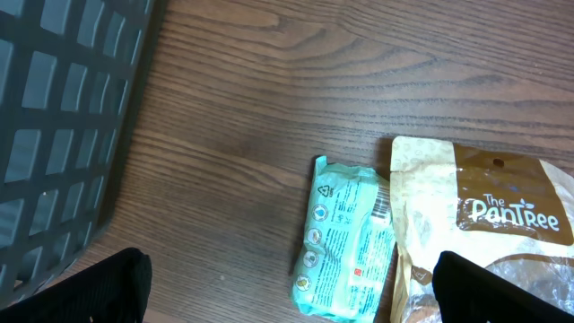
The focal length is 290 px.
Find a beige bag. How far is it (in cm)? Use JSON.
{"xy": [482, 202], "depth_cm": 19.8}
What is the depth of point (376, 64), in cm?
23.9
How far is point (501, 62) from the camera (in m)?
0.233
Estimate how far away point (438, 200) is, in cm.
20.0
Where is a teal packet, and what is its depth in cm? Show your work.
Position in the image: (343, 261)
Edges: (305, 234), (392, 251)
Size in the image = √((392 - 305)² + (251 - 234)²) = 89 px
Real size ≈ 7.0 cm
Depth = focal length · real size / size in the image = 290 · 7.0 / 89 = 22.8 cm
